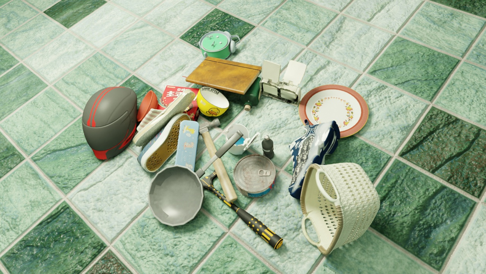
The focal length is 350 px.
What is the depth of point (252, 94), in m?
1.212
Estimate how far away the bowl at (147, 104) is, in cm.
125.5
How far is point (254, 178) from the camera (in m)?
1.049
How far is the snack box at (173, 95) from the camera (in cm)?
127.6
